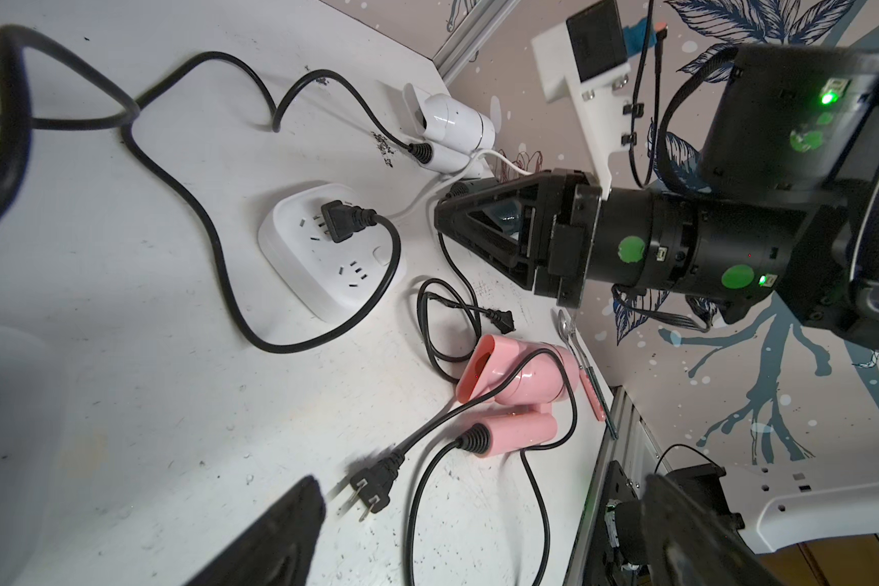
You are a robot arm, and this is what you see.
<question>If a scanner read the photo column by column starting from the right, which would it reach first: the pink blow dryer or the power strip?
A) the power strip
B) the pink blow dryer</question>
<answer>B</answer>
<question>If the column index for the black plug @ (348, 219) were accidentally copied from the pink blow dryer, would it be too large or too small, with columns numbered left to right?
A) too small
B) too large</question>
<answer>B</answer>
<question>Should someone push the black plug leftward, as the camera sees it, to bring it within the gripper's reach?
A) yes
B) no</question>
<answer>B</answer>
